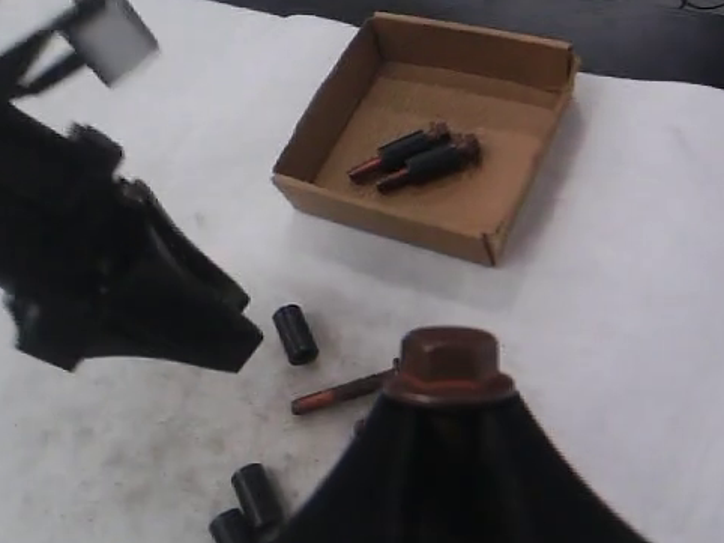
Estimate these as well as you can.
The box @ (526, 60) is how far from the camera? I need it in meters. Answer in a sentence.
The box @ (526, 60) sits 0.508 meters from the camera.
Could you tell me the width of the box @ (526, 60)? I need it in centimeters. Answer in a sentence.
The breadth of the box @ (526, 60) is about 16.3 centimeters.
